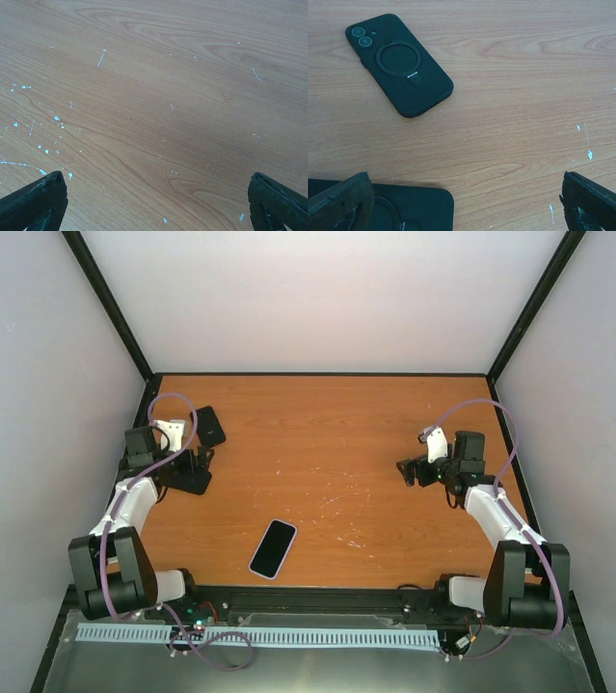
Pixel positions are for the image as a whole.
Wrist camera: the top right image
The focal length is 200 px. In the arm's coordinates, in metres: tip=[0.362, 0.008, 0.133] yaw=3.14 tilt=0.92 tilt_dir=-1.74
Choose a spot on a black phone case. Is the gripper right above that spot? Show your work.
Black phone case: at (399, 65)
Going straight down, the gripper lands at: (442, 198)
Offset right in the picture ~ -0.062 m
Offset up in the picture ~ 0.150 m
Picture right, in the arm's axes = (cos(yaw), sin(yaw)) = (cos(3.14), sin(3.14)) = (-1.000, 0.002)
Picture up, in the arm's axes = (-sin(yaw), cos(yaw)) = (-0.002, -1.000)
Move = offset right * picture right + offset up * picture up = -0.062 * (-1.000, 0.002) + 0.150 * (-0.002, -1.000) = (0.062, -0.150) m
New position = tip + move = (0.362, 0.008) + (0.062, -0.150) = (0.424, -0.142) m
Distance to move = sqrt(0.062**2 + (-0.150)**2) = 0.162 m
Lined up (within 0.02 m)? 0.162 >= 0.02, so no
